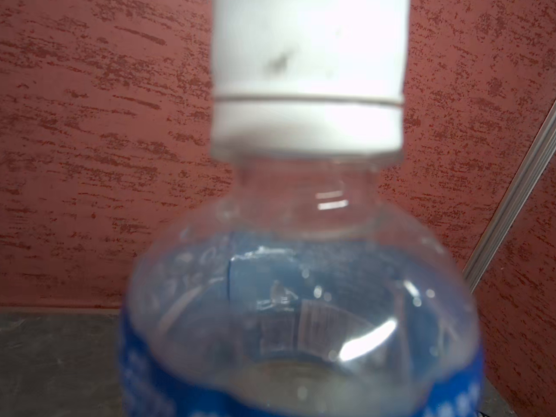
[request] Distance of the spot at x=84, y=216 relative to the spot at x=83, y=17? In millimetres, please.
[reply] ~288mm
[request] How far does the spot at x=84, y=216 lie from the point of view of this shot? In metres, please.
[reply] ~0.517m
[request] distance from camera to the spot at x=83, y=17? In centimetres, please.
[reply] ~39.5cm
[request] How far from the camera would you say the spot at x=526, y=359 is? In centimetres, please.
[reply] ~64.1cm
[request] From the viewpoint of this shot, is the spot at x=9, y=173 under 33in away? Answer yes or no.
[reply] yes
